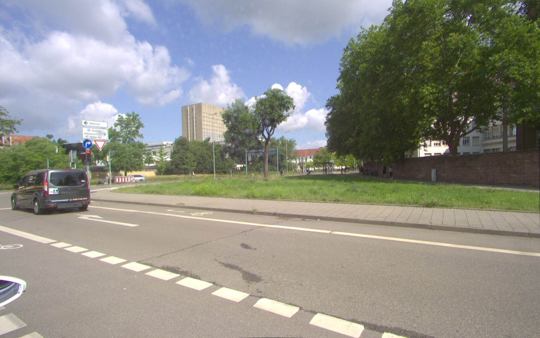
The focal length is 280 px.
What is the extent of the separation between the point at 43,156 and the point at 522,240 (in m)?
59.7

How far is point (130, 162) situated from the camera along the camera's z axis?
177 feet

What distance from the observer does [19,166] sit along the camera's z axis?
4897 cm

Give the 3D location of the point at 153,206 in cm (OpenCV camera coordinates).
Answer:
(-568, 153, 1348)

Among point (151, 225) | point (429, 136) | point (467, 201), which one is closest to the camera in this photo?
point (151, 225)

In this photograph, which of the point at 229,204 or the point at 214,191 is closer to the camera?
the point at 229,204

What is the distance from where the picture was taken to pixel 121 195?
1868 cm

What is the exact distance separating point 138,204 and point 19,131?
77.6 m

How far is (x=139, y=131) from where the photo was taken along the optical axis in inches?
2543

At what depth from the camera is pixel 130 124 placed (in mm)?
64464

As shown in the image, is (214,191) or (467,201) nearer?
(467,201)

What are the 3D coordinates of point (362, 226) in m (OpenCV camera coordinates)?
(2.72, 1.48, 8.17)

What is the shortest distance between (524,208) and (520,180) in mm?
11641

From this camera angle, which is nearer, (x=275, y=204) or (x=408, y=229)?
(x=408, y=229)

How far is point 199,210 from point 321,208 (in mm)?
5171

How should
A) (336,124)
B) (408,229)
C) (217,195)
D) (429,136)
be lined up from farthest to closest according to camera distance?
1. (336,124)
2. (429,136)
3. (217,195)
4. (408,229)

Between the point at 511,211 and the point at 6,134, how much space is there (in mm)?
83557

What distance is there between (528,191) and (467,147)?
6001cm

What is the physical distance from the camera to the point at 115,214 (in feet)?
35.9

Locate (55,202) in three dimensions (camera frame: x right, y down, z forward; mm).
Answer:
(-8557, 1094, 11019)

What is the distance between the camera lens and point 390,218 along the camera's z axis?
854 cm

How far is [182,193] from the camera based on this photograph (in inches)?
688

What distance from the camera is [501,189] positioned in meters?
15.9
